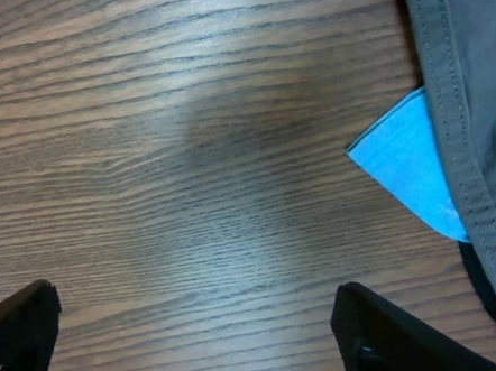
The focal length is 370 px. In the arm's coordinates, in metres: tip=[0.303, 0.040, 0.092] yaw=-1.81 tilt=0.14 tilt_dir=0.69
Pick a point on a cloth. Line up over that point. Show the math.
Cloth: pixel (394, 150)
Spot straight below the gripper: (218, 169)
Error right in the picture ≈ 0.084 m
Error up in the picture ≈ 0.015 m
Picture right, in the arm's axes = (cos(yaw), sin(yaw)) = (cos(-1.81), sin(-1.81)) = (-0.237, -0.972)
Picture up, in the arm's axes = (-sin(yaw), cos(yaw)) = (0.972, -0.237)
Move = error right × picture right + error up × picture up = 0.084 × (-0.237, -0.972) + 0.015 × (0.972, -0.237) = (-0.005, -0.085) m
New position = tip + move = (0.303, 0.040) + (-0.005, -0.085) = (0.298, -0.045) m
Length of the move = √((-0.005)² + (-0.085)²) = 0.085 m
Lined up already (within 0.02 m)? 0.085 ≥ 0.02, so no
